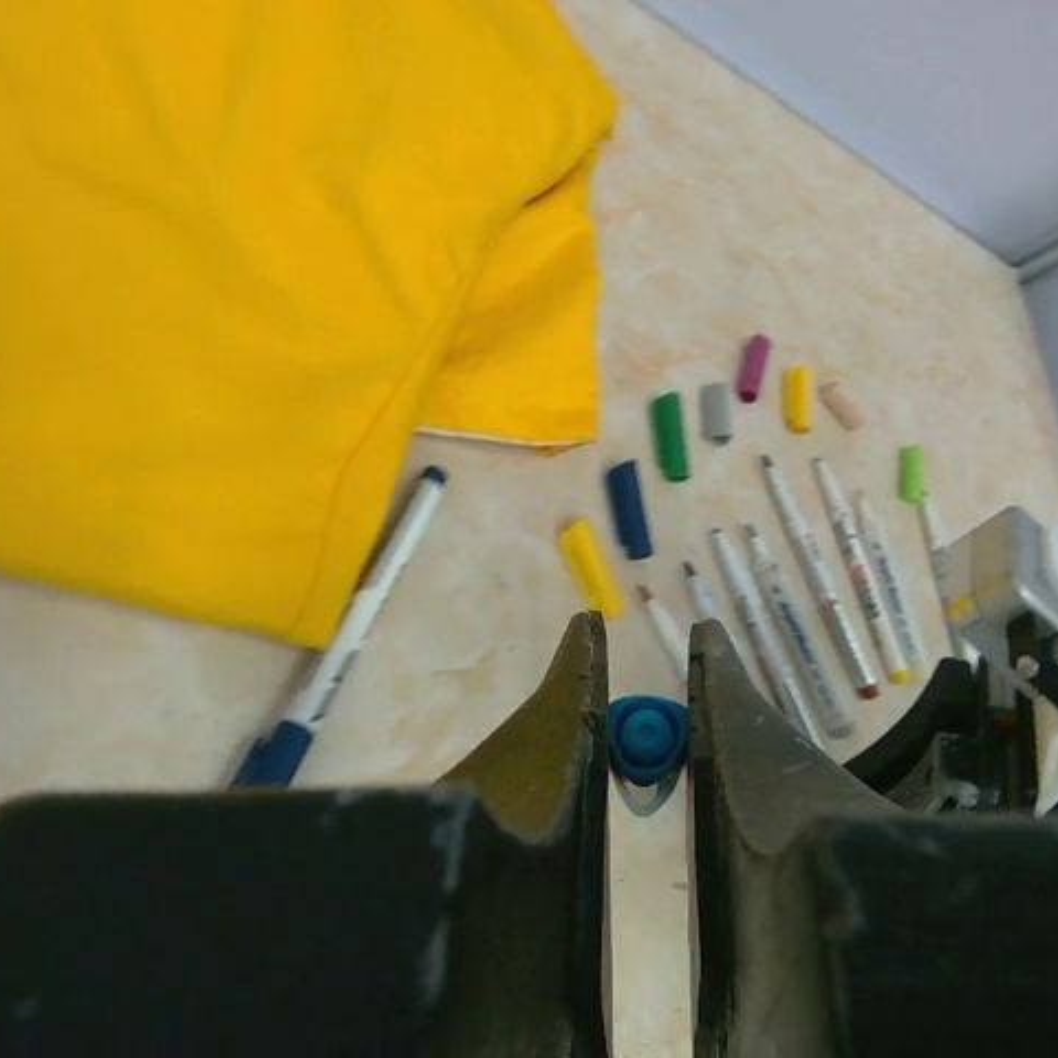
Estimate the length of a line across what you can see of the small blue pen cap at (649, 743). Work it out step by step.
Actual size ≈ 1.2 cm
Endpoints: (649, 697), (649, 785)
Size in pixels = 785 - 697 = 88 px
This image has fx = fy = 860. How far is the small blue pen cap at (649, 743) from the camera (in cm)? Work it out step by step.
Depth = focal length × actual size / size in pixels = 860 × 1.2 / 88 = 11.7 cm
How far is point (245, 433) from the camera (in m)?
0.233
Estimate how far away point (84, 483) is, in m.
0.202
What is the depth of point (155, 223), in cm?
21.2
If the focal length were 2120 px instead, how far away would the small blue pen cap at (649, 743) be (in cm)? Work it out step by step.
Depth = focal length × actual size / size in pixels = 2120 × 1.2 / 88 = 28.9 cm
